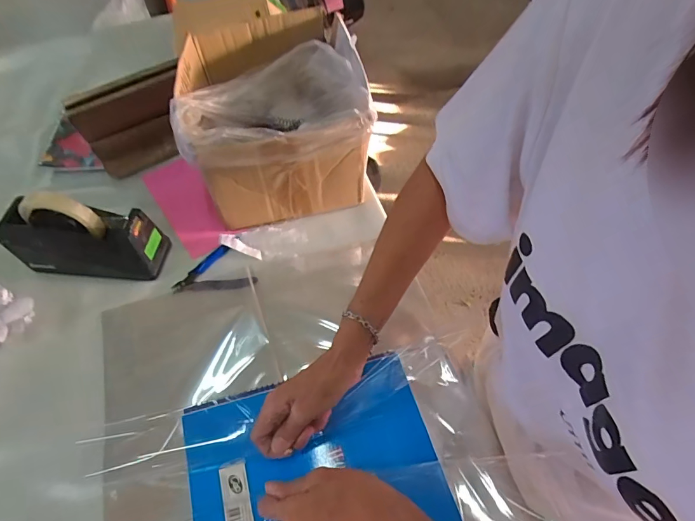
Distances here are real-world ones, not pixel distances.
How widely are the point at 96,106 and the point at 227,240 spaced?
277 mm

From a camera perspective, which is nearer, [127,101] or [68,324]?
[68,324]

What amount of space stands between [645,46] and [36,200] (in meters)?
0.621

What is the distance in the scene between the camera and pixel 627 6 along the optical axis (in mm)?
201

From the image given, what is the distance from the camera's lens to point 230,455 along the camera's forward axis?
1.280 ft

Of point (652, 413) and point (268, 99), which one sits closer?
point (652, 413)

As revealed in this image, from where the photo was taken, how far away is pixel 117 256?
0.544 meters

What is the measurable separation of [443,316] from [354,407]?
100.2 centimetres

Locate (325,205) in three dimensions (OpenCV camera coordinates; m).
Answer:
(-0.037, -0.084, 0.646)

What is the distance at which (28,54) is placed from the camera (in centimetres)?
88.4

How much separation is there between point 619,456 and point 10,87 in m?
1.260

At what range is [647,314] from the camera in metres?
0.216

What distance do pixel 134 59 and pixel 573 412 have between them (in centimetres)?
109.1

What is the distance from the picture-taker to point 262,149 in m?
0.514

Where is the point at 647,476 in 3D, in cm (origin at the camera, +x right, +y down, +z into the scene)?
(16.2, 11.8, 21.6)

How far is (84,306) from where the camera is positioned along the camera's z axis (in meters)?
0.552

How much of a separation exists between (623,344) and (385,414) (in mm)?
273

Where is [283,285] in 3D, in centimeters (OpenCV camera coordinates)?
(-9.5, 3.8, 58.5)

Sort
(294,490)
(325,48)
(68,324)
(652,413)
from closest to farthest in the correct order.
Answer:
(652,413), (294,490), (68,324), (325,48)

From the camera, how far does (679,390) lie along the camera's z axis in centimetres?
20.5

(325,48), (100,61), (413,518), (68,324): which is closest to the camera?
(413,518)

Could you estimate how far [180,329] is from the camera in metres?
0.553
